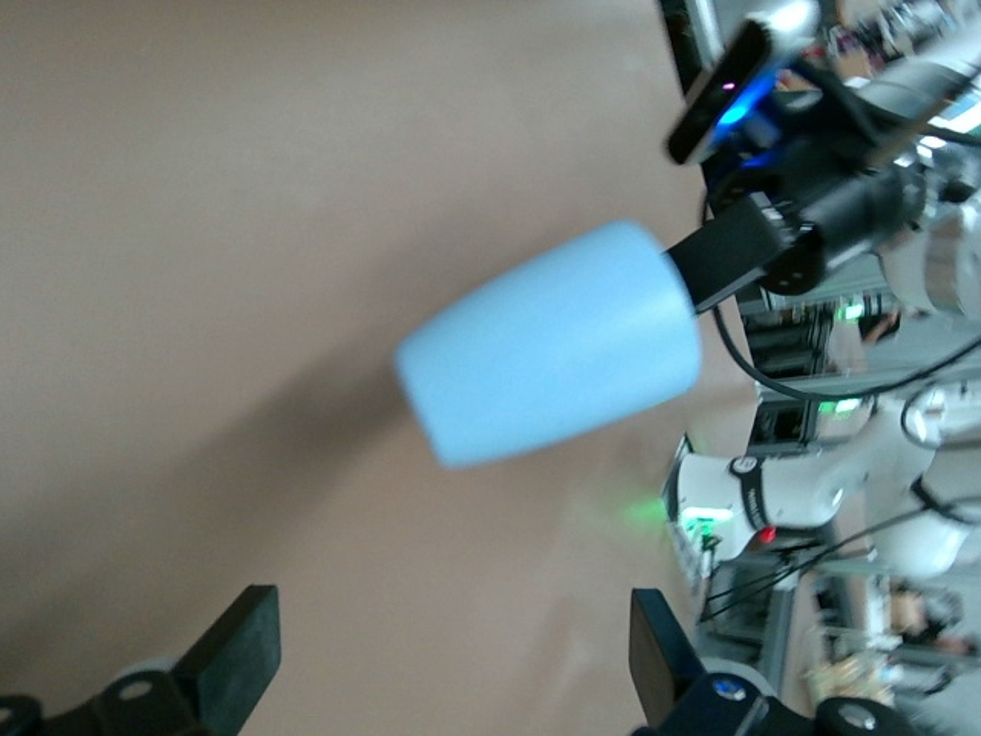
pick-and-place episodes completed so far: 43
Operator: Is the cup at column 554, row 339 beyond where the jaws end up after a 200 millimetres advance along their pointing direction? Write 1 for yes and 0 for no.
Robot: 0
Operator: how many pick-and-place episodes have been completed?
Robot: 43 episodes have been completed so far.
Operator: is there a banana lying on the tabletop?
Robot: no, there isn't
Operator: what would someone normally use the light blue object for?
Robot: it's a cup, so it's normally used for holding drinks.
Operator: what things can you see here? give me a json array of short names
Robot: ["light blue cup", "robot arms", "black gripper fingers", "camera", "black cables", "table"]
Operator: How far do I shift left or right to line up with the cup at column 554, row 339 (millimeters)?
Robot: right: 35
